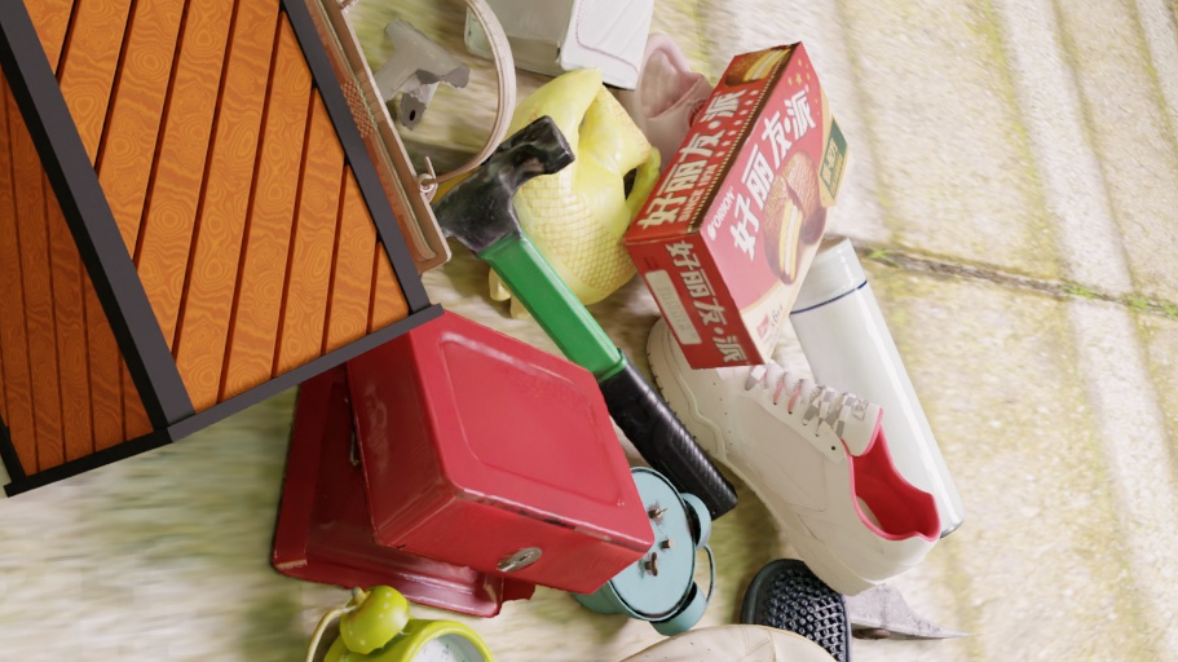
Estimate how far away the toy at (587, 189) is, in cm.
74.8
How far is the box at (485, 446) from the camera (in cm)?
61.2
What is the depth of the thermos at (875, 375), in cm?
89.2
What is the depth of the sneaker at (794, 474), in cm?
81.3
